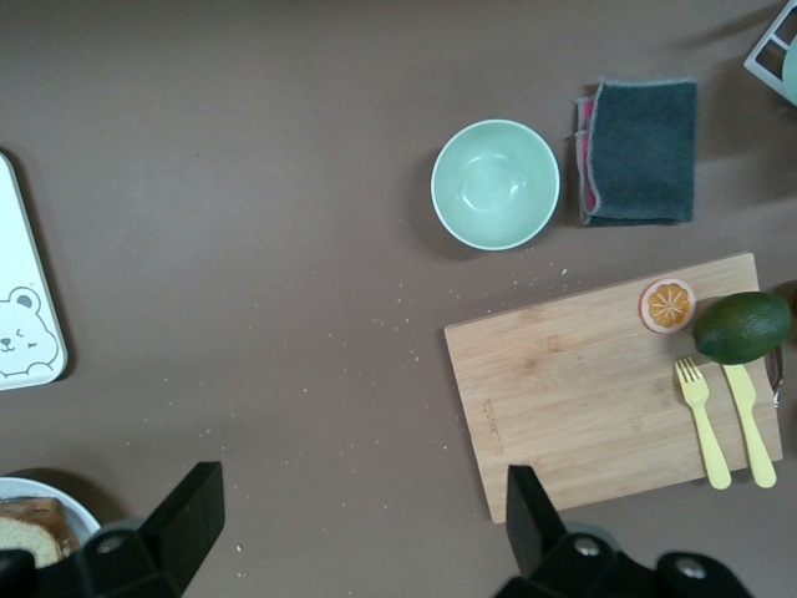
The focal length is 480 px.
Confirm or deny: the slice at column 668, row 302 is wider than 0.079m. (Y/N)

N

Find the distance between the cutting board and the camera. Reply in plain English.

Around 0.522m.

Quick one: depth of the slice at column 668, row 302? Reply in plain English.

Depth: 0.499m.

